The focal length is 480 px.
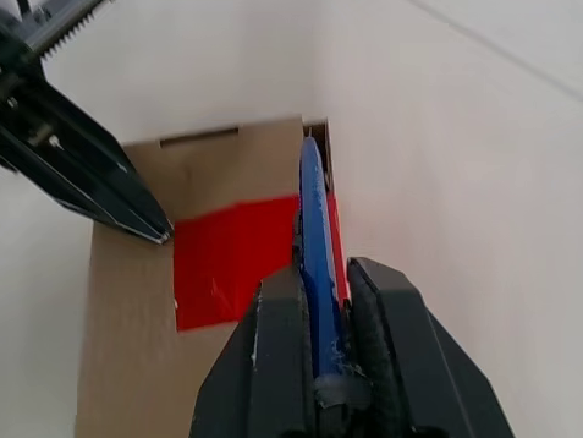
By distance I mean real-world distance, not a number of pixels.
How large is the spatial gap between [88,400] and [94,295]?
3.5 centimetres

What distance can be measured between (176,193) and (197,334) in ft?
0.178

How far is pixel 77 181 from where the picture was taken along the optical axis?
0.543 ft

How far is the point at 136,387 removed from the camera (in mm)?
141

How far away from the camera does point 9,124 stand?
165 mm

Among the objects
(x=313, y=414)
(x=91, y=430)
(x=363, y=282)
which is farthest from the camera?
(x=91, y=430)

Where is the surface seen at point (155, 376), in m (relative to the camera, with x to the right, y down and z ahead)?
(-0.040, 0.047, 0.142)

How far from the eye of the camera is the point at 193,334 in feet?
0.480

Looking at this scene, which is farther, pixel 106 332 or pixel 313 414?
pixel 106 332

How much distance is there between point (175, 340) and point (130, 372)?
0.052 feet

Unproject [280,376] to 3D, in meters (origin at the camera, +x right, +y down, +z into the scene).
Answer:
(-0.001, 0.020, 0.060)

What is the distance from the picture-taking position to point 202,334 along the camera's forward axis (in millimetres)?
146

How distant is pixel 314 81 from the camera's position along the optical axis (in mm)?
289

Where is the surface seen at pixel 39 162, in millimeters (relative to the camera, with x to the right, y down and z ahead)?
(-85, -19, 166)

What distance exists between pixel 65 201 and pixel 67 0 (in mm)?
72

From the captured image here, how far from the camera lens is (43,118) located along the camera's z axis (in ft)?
0.554

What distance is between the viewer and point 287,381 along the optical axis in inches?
2.36

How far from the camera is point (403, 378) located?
0.195 ft

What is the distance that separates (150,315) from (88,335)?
0.069ft

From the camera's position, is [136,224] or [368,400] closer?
[368,400]

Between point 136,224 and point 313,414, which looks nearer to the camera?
point 313,414

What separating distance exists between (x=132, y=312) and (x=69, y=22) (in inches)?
4.13

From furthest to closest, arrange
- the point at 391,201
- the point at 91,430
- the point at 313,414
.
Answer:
the point at 391,201 > the point at 91,430 > the point at 313,414
